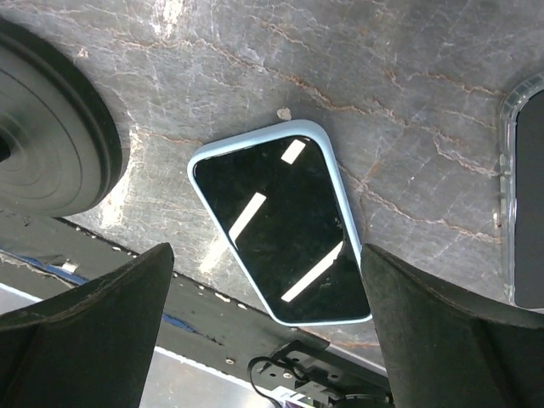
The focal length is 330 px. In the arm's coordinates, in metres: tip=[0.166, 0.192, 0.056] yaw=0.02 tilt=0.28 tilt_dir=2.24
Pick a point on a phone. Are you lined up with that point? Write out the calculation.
Phone: at (269, 186)
Where the gripper would land: (278, 202)
Error right in the image ≈ -0.005 m
Error up in the image ≈ 0.010 m
Image right, in the arm's axes = (cos(yaw), sin(yaw)) = (cos(0.02), sin(0.02)) = (1.000, 0.020)
Image up, in the arm's axes = (-sin(yaw), cos(yaw)) = (-0.020, 1.000)
Move = error right · image right + error up · image up = -0.005 · (1.000, 0.020) + 0.010 · (-0.020, 1.000) = (-0.005, 0.010) m
Target = tip + move = (0.166, 0.192) + (-0.005, 0.010) = (0.161, 0.202) m
Distance to move = √((-0.005)² + 0.010²) = 0.011 m
Lined up (within 0.02 m)? 0.011 < 0.02, so yes
